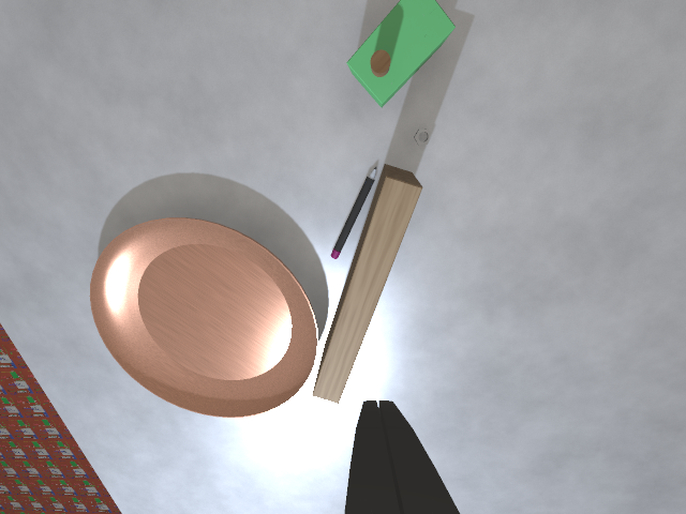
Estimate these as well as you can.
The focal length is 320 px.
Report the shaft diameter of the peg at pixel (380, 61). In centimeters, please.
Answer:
1.3cm
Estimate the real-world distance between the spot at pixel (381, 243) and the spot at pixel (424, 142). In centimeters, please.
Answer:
10.5cm
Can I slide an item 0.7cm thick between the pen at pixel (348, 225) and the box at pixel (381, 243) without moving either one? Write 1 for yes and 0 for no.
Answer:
0
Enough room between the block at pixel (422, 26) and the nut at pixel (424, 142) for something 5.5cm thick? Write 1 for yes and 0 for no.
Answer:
0
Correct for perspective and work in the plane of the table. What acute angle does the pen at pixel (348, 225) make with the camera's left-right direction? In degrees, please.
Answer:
66°
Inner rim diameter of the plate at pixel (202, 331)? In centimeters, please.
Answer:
25.4cm
